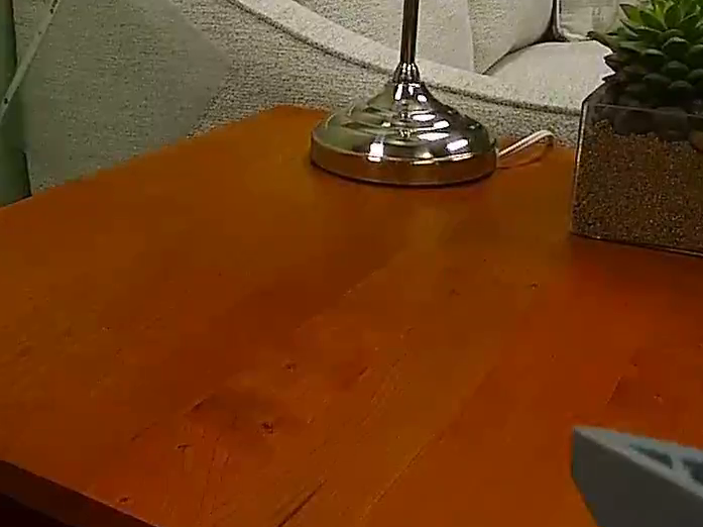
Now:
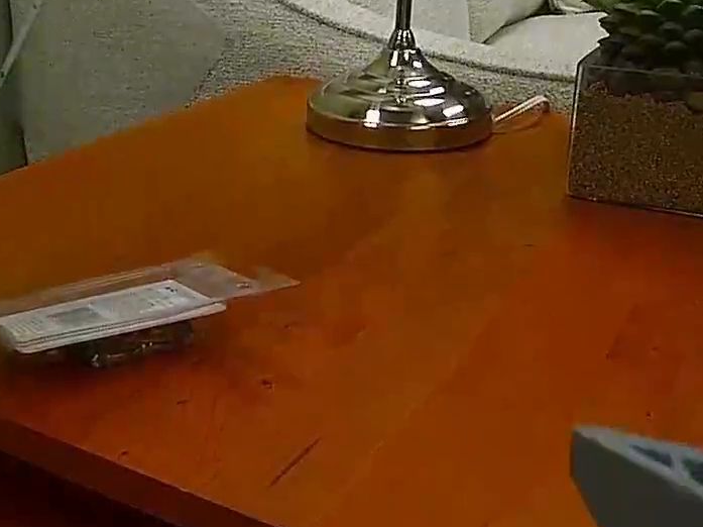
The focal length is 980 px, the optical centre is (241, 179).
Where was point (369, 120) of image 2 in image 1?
[373, 154]
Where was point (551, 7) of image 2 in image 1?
[554, 34]
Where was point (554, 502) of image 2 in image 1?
out of view
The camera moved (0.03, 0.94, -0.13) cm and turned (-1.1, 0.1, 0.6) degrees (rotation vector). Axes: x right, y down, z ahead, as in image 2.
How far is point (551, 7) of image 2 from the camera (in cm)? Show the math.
Same point in image 1: (554, 34)
Lens distortion: small
Corrected for the turn = (554, 34) rotated by (1.1, -0.1, -0.6) degrees = (551, 12)
Parallax in y = 12 - 7 = 5 px, too small to triangulate
Depth ≈ 211.3 cm
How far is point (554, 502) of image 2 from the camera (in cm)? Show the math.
Same point in image 1: out of view, so can't triangulate
Depth ≈ 33.4 cm
